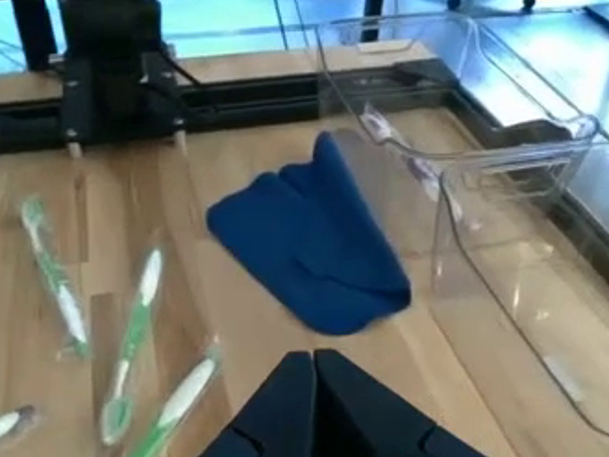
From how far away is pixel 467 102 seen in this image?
0.681 m

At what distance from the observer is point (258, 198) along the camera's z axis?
21.69 inches

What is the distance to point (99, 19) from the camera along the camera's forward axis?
536 mm

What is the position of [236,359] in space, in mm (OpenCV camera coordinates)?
(-48, 91, 409)

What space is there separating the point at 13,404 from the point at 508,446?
314 mm

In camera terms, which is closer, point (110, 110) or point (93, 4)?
point (93, 4)

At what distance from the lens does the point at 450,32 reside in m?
0.777

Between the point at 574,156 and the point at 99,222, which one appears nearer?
the point at 574,156

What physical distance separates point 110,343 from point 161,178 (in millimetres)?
206

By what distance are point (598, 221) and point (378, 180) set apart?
0.628 feet

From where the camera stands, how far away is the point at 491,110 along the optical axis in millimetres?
657

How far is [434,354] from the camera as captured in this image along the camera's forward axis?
1.393ft

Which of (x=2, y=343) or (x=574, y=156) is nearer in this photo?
(x=2, y=343)

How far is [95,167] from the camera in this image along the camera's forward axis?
0.580 metres

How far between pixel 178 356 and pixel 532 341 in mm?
253

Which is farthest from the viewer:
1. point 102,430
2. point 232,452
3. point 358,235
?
point 358,235

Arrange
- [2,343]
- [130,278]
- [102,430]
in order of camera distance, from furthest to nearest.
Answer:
[130,278]
[2,343]
[102,430]

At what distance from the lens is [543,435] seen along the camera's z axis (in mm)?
379

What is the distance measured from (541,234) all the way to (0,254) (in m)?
0.459

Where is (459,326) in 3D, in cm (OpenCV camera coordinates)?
(11.3, 7.3, 44.7)

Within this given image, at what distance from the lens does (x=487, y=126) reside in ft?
2.101

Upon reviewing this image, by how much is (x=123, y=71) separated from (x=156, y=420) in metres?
0.364

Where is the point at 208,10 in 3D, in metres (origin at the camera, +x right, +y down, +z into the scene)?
(-0.502, -1.119, 3.135)
